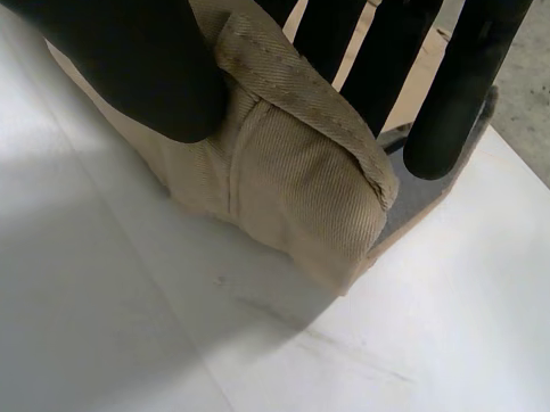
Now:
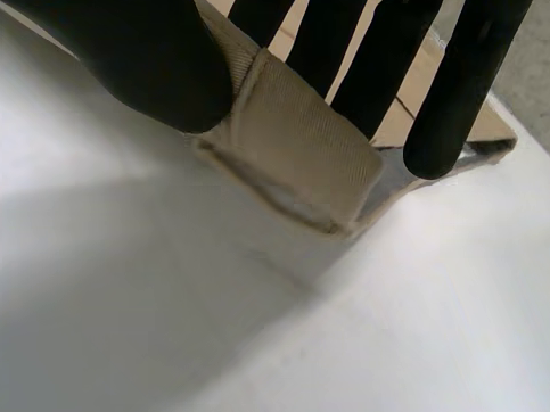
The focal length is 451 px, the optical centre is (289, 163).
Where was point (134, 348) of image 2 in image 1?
out of view
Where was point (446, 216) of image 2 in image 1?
[442, 235]
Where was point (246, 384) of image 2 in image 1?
out of view
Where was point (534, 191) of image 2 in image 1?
[514, 198]
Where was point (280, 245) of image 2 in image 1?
[284, 290]
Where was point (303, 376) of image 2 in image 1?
out of view
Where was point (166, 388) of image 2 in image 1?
out of view
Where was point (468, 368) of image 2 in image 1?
[481, 407]
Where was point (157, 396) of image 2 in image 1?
out of view
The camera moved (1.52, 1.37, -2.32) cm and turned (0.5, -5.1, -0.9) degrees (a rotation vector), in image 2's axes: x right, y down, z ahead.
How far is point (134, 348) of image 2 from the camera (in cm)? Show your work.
In image 1: out of view, so can't triangulate
Estimated depth ≈ 12.6 cm
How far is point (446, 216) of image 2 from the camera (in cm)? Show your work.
In image 1: (442, 235)
Lens distortion: small
With the camera's turn undone = (442, 235) rotated by (-0.5, 5.1, 0.9) degrees = (487, 244)
Shift in x = 487 − 446 = 41 px
Pixels from centre = 487 − 289 = 198 px
Depth = (focal length × move right − pixels from centre × move ahead) / shift = (451 × 1.52 − 198 × (-2.32)) / 41 = (685.52 − (-459.36)) / 41 = 1144.88 / 41 = 27.9 cm
